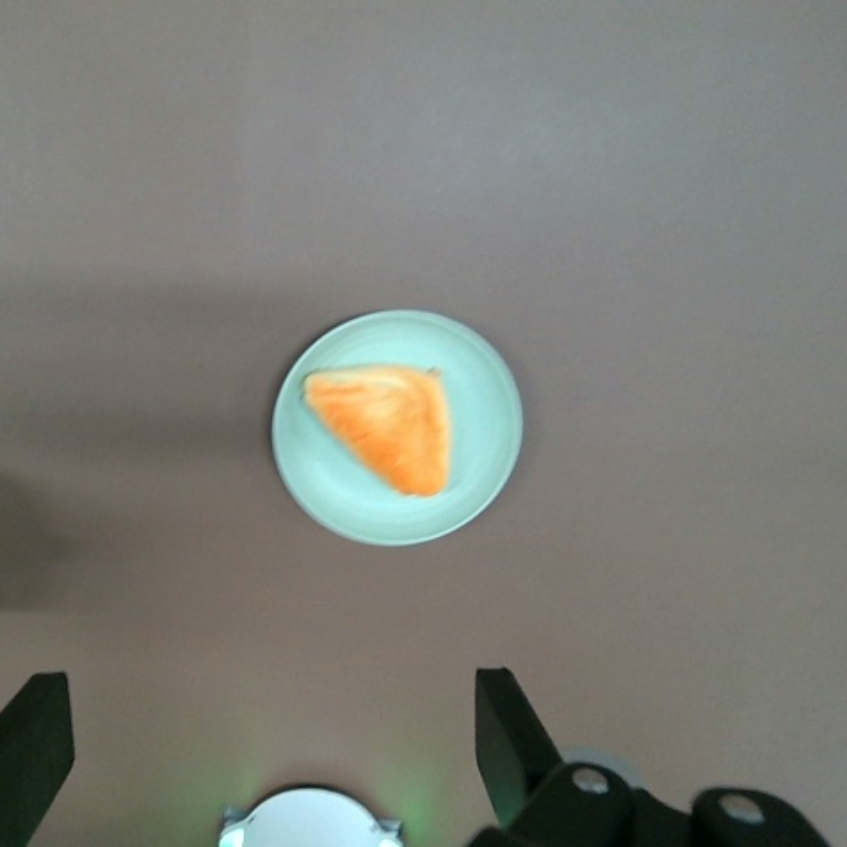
Which is narrower when measured in real life, the pale green plate near (347, 499) or the triangular pastry near (388, 410)? Answer: The triangular pastry.
Where the pale green plate near (347, 499) currently is, that's where the triangular pastry near (388, 410) should go; what's the move in the camera's left/right, up/down and forward/back directions? Answer: Left: 3.1 centimeters / down: 7.6 centimeters / forward: 4.8 centimeters.
